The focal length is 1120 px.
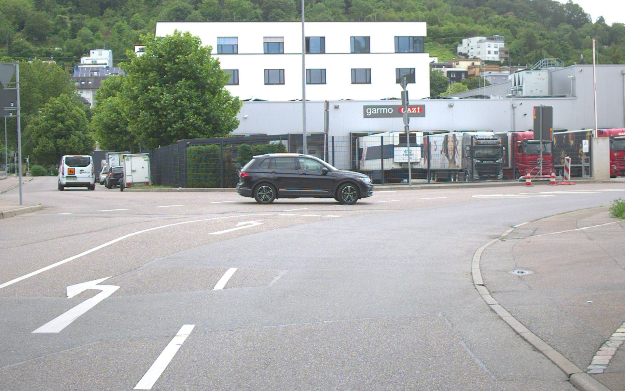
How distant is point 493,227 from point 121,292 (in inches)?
615

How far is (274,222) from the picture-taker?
91.8 ft

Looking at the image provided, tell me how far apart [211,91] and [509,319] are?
52.7 meters

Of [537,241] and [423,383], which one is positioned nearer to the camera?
[423,383]

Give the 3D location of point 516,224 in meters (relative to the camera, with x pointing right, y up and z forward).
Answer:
(5.31, -0.85, 28.72)

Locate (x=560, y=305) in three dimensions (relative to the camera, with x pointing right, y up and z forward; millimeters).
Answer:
(2697, -1220, 12056)

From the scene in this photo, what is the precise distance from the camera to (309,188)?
35925 mm

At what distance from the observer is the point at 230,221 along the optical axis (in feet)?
91.3

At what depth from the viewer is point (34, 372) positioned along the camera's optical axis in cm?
825

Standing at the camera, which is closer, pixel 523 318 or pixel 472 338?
pixel 472 338

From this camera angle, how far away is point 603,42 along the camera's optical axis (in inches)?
2168

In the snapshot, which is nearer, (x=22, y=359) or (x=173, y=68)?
(x=22, y=359)

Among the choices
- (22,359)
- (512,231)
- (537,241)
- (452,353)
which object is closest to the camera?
(22,359)

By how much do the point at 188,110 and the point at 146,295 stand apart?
4876cm

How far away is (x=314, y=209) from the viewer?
34147mm

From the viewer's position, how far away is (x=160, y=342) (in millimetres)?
9666

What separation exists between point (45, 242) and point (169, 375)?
44.7 feet

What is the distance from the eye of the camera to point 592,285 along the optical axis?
13869 millimetres

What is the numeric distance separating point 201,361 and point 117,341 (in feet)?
4.23

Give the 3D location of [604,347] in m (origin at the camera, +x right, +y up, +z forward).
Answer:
(2.42, -1.27, 9.18)

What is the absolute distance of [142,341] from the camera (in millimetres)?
9799

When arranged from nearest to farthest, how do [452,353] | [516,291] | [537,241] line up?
[452,353] → [516,291] → [537,241]

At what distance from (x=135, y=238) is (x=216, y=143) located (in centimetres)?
3417
